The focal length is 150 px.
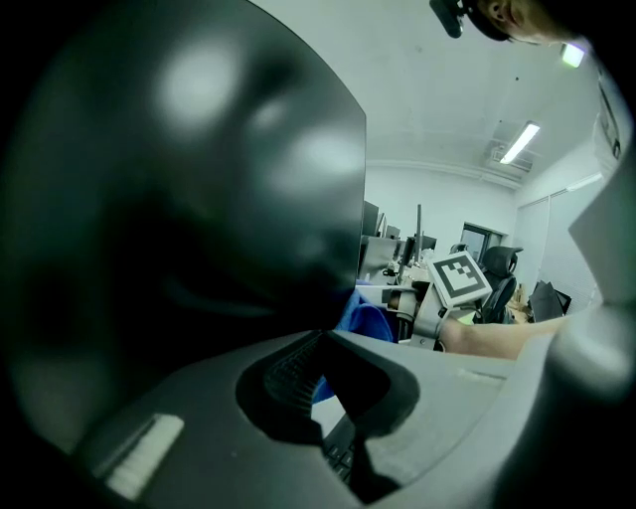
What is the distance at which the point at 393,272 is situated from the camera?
102.4 centimetres

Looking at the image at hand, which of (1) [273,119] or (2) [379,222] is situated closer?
(1) [273,119]

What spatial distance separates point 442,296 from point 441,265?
43 millimetres

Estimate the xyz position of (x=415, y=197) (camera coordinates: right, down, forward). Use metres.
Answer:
(2.203, -1.330, 2.956)

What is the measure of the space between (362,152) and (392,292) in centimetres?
18.2

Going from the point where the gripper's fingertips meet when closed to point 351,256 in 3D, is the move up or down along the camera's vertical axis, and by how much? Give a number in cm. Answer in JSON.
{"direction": "up", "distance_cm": 5.2}

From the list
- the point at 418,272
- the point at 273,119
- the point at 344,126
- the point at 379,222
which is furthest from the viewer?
the point at 379,222

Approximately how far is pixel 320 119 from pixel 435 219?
3.79 metres

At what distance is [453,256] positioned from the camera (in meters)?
0.15

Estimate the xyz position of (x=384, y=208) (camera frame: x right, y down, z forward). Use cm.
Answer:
(154.5, -112.9, 333.0)

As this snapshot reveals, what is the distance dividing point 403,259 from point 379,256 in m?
0.16

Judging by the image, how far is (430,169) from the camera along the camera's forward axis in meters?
2.68

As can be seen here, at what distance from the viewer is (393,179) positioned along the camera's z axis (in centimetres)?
315.9

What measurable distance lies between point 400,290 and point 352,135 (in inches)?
7.68

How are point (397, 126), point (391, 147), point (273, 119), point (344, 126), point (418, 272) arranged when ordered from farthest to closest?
point (391, 147) > point (397, 126) > point (418, 272) > point (344, 126) > point (273, 119)

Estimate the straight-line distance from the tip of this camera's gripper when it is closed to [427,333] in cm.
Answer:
11.7

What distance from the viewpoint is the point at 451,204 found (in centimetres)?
256.7

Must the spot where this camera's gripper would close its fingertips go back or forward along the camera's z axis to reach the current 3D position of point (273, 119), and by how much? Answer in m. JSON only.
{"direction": "back", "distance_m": 0.038}

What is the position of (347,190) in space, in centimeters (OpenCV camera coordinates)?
(2.9, -6.7, 14.6)

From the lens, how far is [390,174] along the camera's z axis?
10.436ft

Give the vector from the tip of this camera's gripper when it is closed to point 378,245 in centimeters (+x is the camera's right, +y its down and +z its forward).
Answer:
(31.5, -11.1, 68.1)

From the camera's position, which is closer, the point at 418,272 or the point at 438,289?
the point at 438,289

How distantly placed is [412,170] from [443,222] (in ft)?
4.55

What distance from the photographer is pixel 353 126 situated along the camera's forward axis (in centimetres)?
14.0

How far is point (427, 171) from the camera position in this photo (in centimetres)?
273.9

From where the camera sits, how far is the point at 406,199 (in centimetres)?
306.0

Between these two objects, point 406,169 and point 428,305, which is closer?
point 428,305
